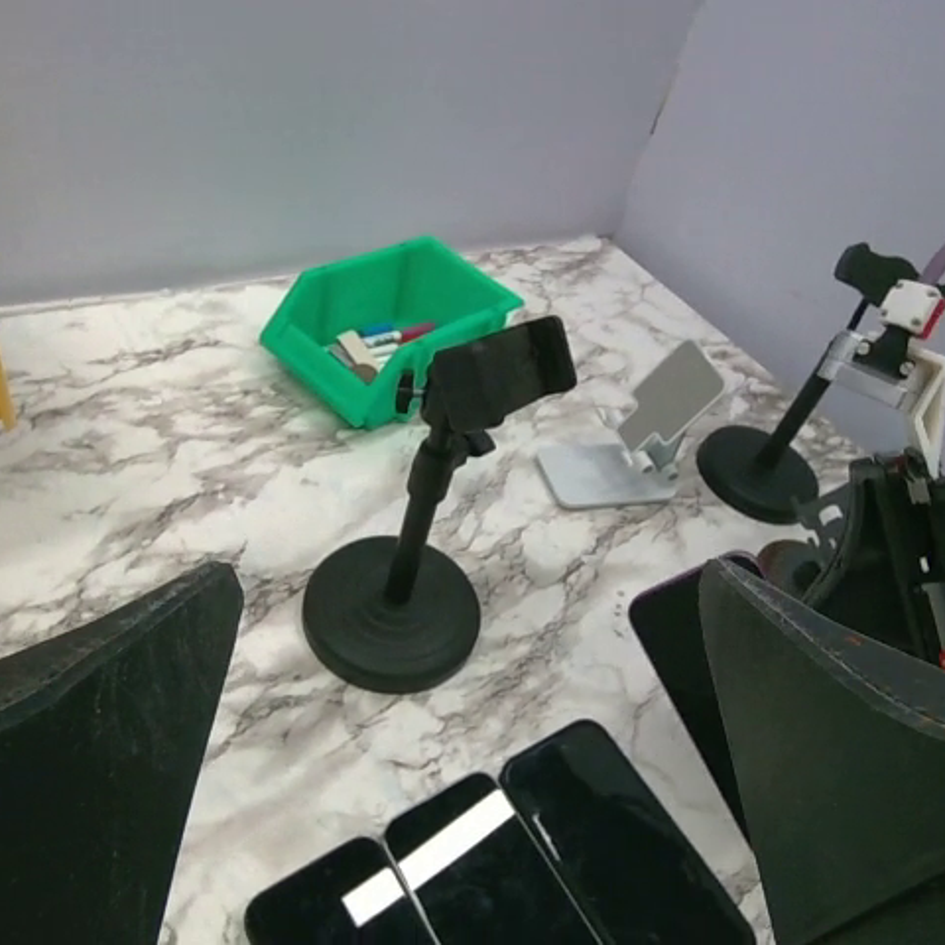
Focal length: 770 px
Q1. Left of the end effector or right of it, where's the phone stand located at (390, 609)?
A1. left

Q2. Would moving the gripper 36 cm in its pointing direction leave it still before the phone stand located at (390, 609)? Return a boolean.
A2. false

